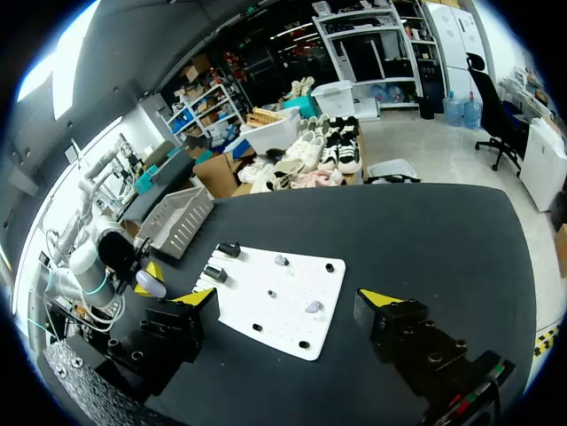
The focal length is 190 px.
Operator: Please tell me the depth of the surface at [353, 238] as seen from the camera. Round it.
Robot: 30 cm
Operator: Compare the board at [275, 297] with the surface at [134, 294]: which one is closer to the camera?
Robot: the board at [275, 297]
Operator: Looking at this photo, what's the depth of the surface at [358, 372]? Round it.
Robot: 17 cm
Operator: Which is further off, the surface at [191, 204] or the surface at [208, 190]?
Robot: the surface at [208, 190]
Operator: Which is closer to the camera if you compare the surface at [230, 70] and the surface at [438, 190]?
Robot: the surface at [438, 190]
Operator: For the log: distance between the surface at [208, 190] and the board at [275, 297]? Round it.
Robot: 169 cm
